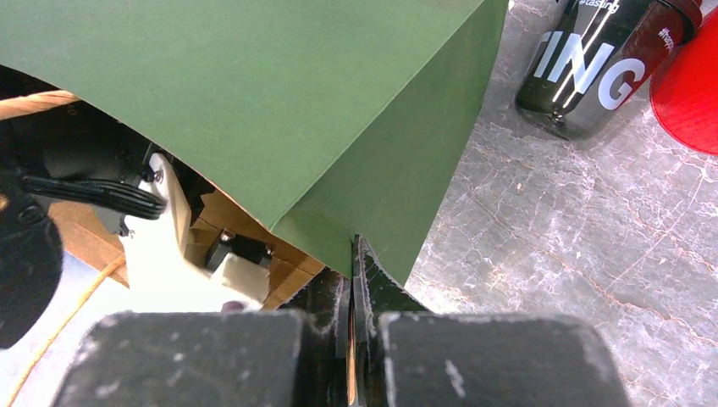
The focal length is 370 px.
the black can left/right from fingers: 16.3 centimeters right
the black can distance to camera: 22.7 centimeters
